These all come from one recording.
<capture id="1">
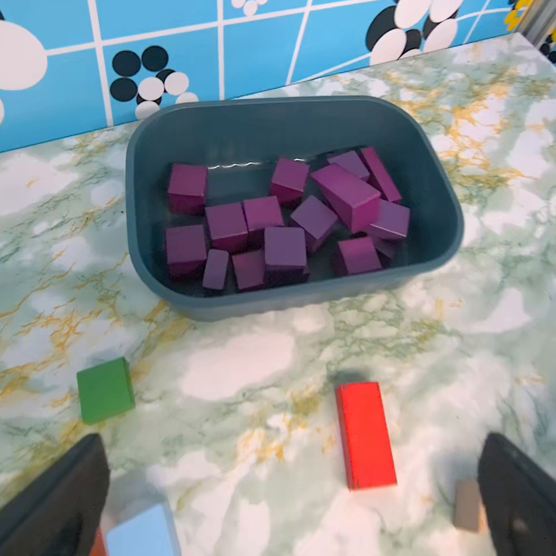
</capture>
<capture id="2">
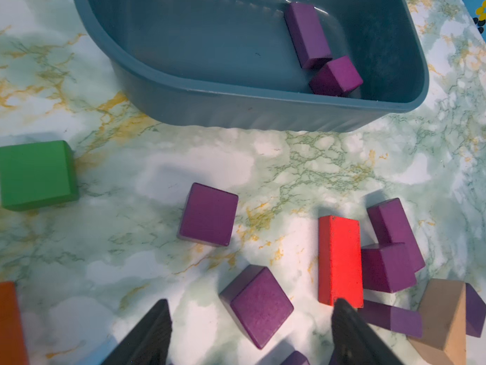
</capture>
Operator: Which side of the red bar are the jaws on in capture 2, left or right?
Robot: Left
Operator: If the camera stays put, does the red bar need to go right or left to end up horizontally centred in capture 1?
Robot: Left
